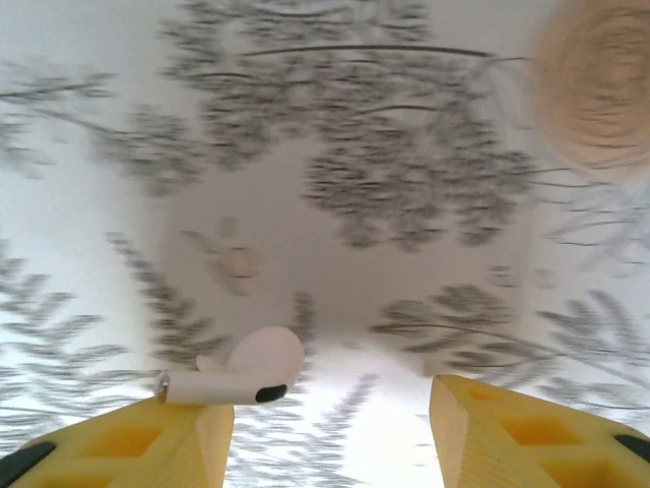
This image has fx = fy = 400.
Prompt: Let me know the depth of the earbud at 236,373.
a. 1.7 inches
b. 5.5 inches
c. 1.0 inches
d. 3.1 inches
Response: d

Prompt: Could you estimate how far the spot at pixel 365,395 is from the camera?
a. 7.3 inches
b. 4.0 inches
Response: b

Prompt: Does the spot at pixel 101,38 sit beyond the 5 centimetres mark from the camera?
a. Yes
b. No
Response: a

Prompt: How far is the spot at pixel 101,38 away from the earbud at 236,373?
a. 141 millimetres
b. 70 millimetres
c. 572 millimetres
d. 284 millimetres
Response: b

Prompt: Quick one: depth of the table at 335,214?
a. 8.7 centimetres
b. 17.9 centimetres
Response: a

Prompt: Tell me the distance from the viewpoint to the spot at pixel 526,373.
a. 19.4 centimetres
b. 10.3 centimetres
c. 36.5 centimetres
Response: b

